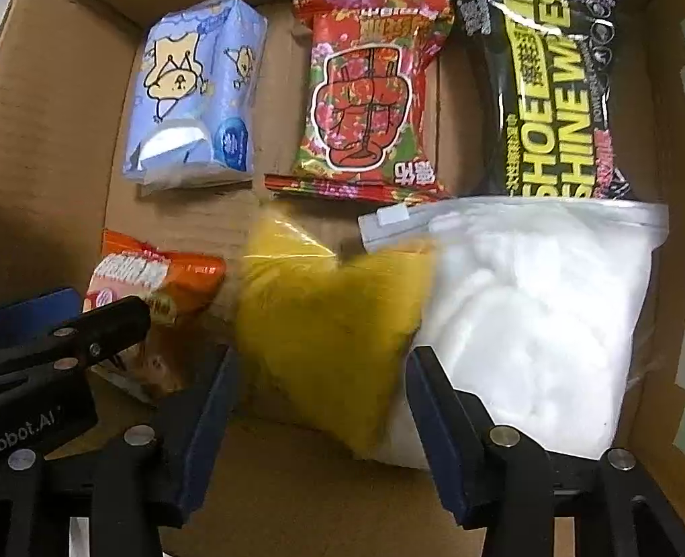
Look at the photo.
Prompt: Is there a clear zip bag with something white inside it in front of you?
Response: Yes, there is

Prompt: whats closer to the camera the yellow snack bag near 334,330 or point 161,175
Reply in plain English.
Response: The yellow snack bag near 334,330 is closer.

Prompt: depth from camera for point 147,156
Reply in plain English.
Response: Point 147,156 sits about 0.178 meters away.

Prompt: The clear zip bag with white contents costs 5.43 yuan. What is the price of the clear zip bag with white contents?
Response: The clear zip bag with white contents costs 5.43 yuan.

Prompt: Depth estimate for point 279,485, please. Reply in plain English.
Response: The camera is 0.143 meters from point 279,485.

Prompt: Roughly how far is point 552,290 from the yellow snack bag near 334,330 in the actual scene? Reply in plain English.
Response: Around 0.074 meters.

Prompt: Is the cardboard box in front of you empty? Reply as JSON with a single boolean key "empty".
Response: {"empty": false}

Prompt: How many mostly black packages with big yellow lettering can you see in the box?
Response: Just one

